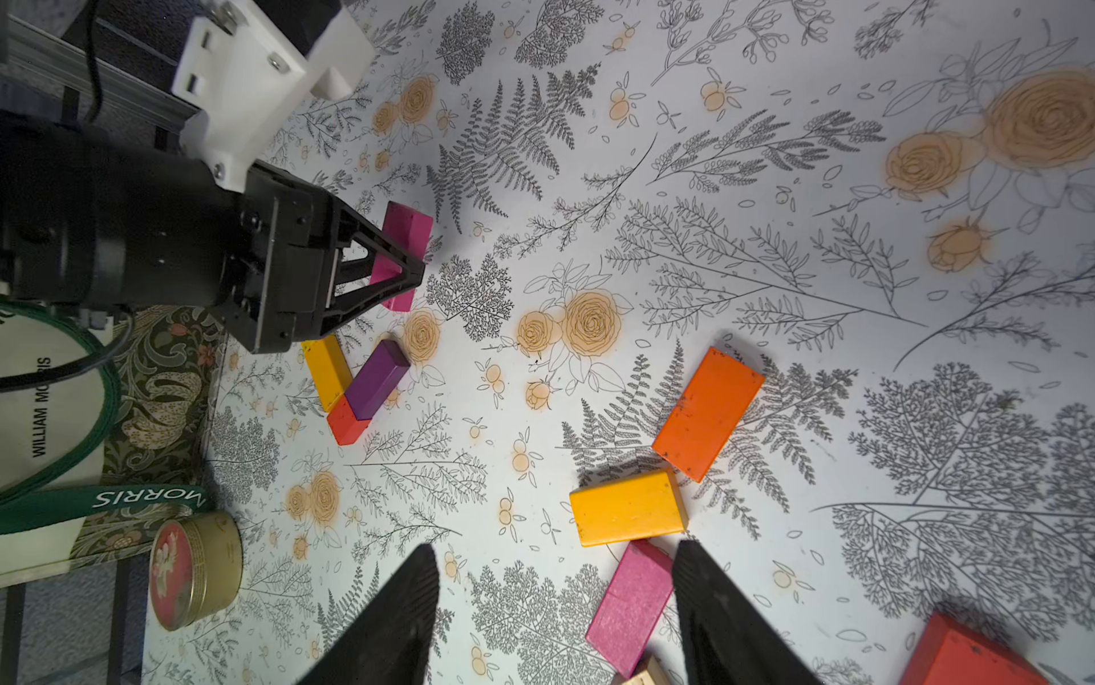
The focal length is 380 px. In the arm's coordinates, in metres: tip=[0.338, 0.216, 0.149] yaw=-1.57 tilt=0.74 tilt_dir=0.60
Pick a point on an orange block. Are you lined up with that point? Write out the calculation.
Orange block: at (724, 386)
Where the gripper would land, going straight down: (662, 477)
Error right in the image ≈ 0.032 m
Error up in the image ≈ 0.044 m
Image right, in the arm's axes = (cos(yaw), sin(yaw)) = (cos(-1.57), sin(-1.57)) = (0.001, -1.000)
Image up, in the arm's axes = (-sin(yaw), cos(yaw)) = (1.000, 0.001)
Move = error right × image right + error up × image up = 0.032 × (0.001, -1.000) + 0.044 × (1.000, 0.001) = (0.044, -0.032) m
Target = tip + move = (0.338, 0.216) + (0.044, -0.032) = (0.382, 0.184) m
Length of the move = √(0.044² + (-0.032)²) = 0.054 m
Lined up (within 0.02 m)? 0.054 ≥ 0.02, so no
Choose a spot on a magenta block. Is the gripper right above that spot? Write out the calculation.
Magenta block: at (640, 588)
Where the gripper would land, going straight down: (662, 477)
Error right in the image ≈ -0.013 m
Error up in the image ≈ -0.056 m
Image right, in the arm's axes = (cos(yaw), sin(yaw)) = (cos(-1.57), sin(-1.57)) = (0.001, -1.000)
Image up, in the arm's axes = (-sin(yaw), cos(yaw)) = (1.000, 0.001)
Move = error right × image right + error up × image up = -0.013 × (0.001, -1.000) + (-0.056) × (1.000, 0.001) = (-0.056, 0.013) m
Target = tip + move = (0.338, 0.216) + (-0.056, 0.013) = (0.282, 0.229) m
Length of the move = √((-0.056)² + 0.013²) = 0.057 m
Lined up (within 0.02 m)? 0.057 ≥ 0.02, so no
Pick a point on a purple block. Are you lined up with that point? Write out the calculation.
Purple block: at (385, 367)
Where the gripper would land, going straight down: (662, 477)
Error right in the image ≈ -0.214 m
Error up in the image ≈ 0.059 m
Image right, in the arm's axes = (cos(yaw), sin(yaw)) = (cos(-1.57), sin(-1.57)) = (0.001, -1.000)
Image up, in the arm's axes = (-sin(yaw), cos(yaw)) = (1.000, 0.001)
Move = error right × image right + error up × image up = -0.214 × (0.001, -1.000) + 0.059 × (1.000, 0.001) = (0.059, 0.214) m
Target = tip + move = (0.338, 0.216) + (0.059, 0.214) = (0.397, 0.430) m
Length of the move = √(0.059² + 0.214²) = 0.222 m
Lined up (within 0.02 m)? 0.222 ≥ 0.02, so no
